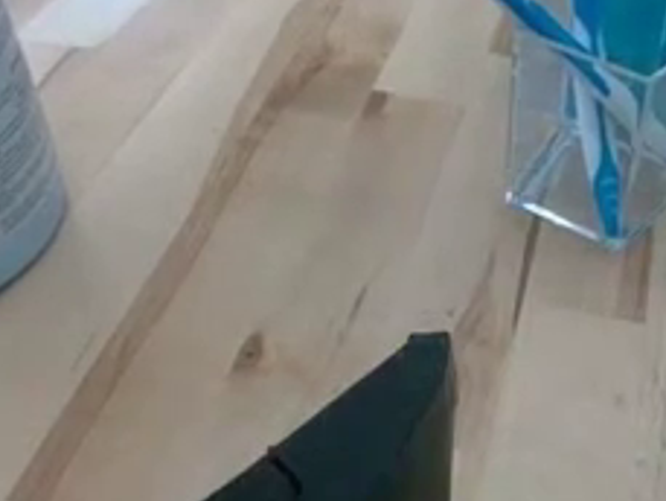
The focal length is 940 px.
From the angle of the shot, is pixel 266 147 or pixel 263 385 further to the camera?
pixel 266 147

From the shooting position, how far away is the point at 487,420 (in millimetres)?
296

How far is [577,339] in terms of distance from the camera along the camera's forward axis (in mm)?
315

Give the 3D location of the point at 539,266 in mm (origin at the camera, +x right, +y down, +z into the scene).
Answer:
(77, 6, 342)

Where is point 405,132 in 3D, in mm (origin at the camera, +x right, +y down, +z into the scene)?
(32, -50, 403)

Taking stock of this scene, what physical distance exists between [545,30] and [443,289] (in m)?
0.098

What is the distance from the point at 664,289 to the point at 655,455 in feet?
0.234

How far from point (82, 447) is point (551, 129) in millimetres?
201

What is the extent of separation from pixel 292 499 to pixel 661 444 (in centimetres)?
24.1

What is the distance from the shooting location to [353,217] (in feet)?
1.204

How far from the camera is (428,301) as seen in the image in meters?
0.334

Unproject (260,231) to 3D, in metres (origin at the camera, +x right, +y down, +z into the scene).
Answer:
(-0.026, -0.007, 0.365)

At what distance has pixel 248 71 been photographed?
441 mm

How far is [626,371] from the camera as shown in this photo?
11.99 inches

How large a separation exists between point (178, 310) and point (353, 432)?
0.864ft

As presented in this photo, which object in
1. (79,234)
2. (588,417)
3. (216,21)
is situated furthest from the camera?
(216,21)

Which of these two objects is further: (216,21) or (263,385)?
(216,21)

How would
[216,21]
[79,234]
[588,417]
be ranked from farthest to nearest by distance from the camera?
[216,21], [79,234], [588,417]

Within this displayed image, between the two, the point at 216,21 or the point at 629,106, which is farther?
the point at 216,21

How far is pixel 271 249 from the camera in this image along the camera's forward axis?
1.176ft

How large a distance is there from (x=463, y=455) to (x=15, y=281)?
17.2 centimetres

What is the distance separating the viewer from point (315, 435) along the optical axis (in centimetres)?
8.2

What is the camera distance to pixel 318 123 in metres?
0.411
